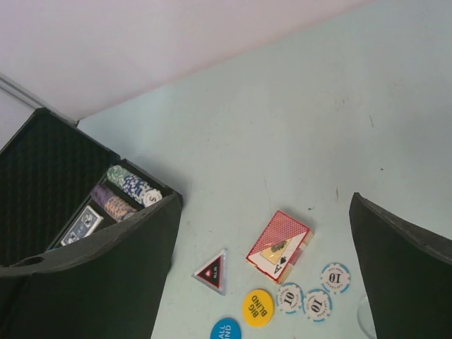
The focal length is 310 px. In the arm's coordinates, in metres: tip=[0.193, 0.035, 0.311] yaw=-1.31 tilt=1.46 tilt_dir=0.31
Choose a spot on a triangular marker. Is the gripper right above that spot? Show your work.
Triangular marker: pixel (210, 275)
Spot straight below the gripper: (369, 297)
Offset right in the image: about -0.240 m
Offset up in the image: about 0.051 m
Image right, in the arm's axes = (cos(yaw), sin(yaw)) = (cos(-1.31), sin(-1.31)) = (0.258, -0.966)
Image up, in the arm's axes = (-sin(yaw), cos(yaw)) = (0.966, 0.258)
Move = offset right * image right + offset up * image up = -0.240 * (0.258, -0.966) + 0.051 * (0.966, 0.258) = (-0.013, 0.245) m
Target = tip + move = (0.193, 0.035) + (-0.013, 0.245) = (0.180, 0.280) m
Distance to move = sqrt((-0.013)^2 + 0.245^2) = 0.245 m
Lined up (within 0.02 m)? 0.245 >= 0.02, so no
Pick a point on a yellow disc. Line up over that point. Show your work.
Yellow disc: pixel (258, 304)
Spot straight below the gripper: (369, 297)
Offset right in the image: about -0.155 m
Offset up in the image: about 0.002 m
Image right, in the arm's axes = (cos(yaw), sin(yaw)) = (cos(-1.31), sin(-1.31)) = (0.258, -0.966)
Image up, in the arm's axes = (-sin(yaw), cos(yaw)) = (0.966, 0.258)
Move = offset right * image right + offset up * image up = -0.155 * (0.258, -0.966) + 0.002 * (0.966, 0.258) = (-0.038, 0.150) m
Target = tip + move = (0.193, 0.035) + (-0.038, 0.150) = (0.155, 0.185) m
Distance to move = sqrt((-0.038)^2 + 0.150^2) = 0.155 m
Lined up before the move (within 0.02 m)? 0.155 >= 0.02, so no
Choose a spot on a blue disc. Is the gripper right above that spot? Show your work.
Blue disc: pixel (229, 324)
Spot straight below the gripper: (369, 297)
Offset right in the image: about -0.202 m
Offset up in the image: about -0.023 m
Image right, in the arm's axes = (cos(yaw), sin(yaw)) = (cos(-1.31), sin(-1.31)) = (0.258, -0.966)
Image up, in the arm's axes = (-sin(yaw), cos(yaw)) = (0.966, 0.258)
Move = offset right * image right + offset up * image up = -0.202 * (0.258, -0.966) + (-0.023) * (0.966, 0.258) = (-0.074, 0.189) m
Target = tip + move = (0.193, 0.035) + (-0.074, 0.189) = (0.119, 0.224) m
Distance to move = sqrt((-0.074)^2 + 0.189^2) = 0.203 m
Lined up (within 0.02 m)? 0.203 >= 0.02, so no
